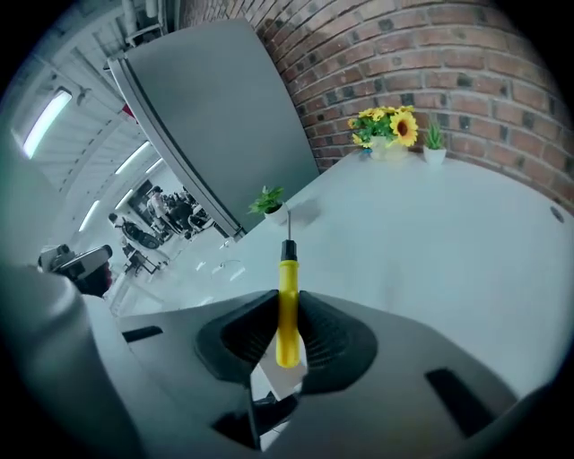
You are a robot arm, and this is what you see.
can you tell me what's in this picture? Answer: a robot gripper is holding a yellow tool with a thin metal shaft over a white surface, with potted plants by a brick wall and people in a room off to the left.
Tell me the distance from the viewpoint to the surface at <302, 186>. In inches, please. Just the number. Answer: 25.3
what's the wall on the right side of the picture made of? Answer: red-brown bricks
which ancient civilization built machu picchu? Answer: the inca
What's the camera depth reading for the yellow-handled screwdriver at pixel <287, 300>? In inches, please. Just the number. Answer: 4.0
What's the camera's distance to the surface at <221, 223>? In inches, please. Just the number. Answer: 18.4
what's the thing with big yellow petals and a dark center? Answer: it's a sunflower.
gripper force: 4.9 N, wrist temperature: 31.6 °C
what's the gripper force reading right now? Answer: the gripper force is 4.9 N.
